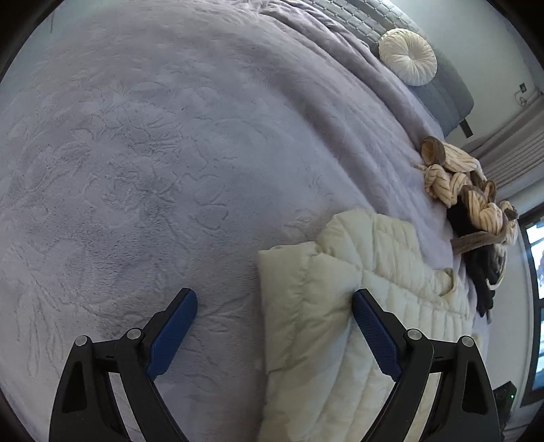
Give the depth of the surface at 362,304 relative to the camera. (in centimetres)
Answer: 9.9 cm
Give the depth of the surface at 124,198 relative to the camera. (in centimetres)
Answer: 10.7 cm
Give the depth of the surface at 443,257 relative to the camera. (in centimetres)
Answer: 31.5 cm
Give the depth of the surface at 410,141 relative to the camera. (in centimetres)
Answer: 51.1 cm
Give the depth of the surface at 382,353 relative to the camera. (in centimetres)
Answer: 6.9 cm
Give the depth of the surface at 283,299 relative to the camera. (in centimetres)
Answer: 10.8 cm
